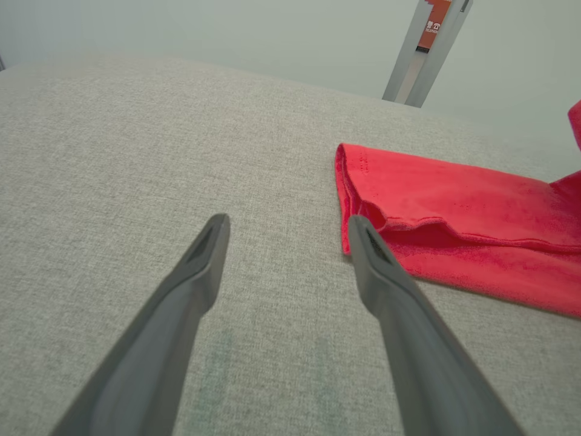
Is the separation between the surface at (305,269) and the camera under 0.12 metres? No
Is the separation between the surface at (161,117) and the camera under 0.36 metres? Yes
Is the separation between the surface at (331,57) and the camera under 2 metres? Yes
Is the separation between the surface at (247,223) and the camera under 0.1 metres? No
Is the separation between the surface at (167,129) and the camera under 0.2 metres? No
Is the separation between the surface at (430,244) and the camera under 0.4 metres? Yes
